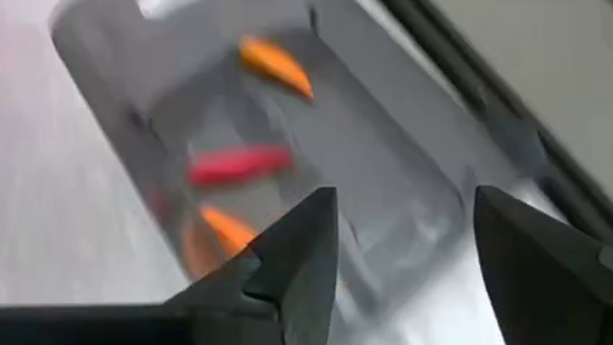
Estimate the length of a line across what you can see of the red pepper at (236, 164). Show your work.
True span ≈ 5.6 cm
Edge pixels: (190, 170), (290, 159)
Span in pixels = √((290 − 190)² + (170 − 159)²) = 101 px
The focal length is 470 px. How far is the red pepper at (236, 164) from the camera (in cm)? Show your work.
Distance from the camera = focal length × true span ÷ span in pixels = 470 × 5.6 ÷ 101 = 26.1 cm
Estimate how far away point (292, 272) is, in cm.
6.7
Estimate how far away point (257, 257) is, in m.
0.070
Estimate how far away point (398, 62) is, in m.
0.290
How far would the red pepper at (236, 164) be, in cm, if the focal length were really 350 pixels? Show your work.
Distance from the camera = focal length × true span ÷ span in pixels = 350 × 5.6 ÷ 101 = 19.4 cm
